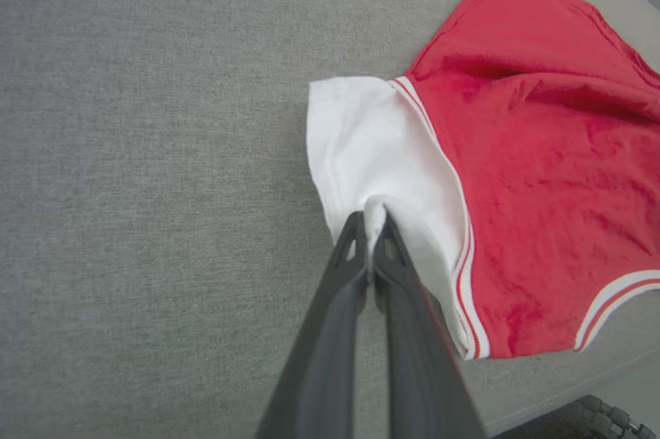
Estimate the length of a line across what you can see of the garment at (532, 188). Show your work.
True span ≈ 24.0 cm
Edge pixels: (446, 22), (603, 322)
Span in the image = √((603 − 446)² + (322 − 22)²) = 339 px
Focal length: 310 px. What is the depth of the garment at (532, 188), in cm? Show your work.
Depth = focal length × true span ÷ span in the image = 310 × 24.0 ÷ 339 = 21.9 cm
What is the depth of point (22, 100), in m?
0.135
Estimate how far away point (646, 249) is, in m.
0.229
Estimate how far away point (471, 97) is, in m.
0.215
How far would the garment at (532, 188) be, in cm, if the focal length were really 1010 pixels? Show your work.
Depth = focal length × true span ÷ span in the image = 1010 × 24.0 ÷ 339 = 71.5 cm
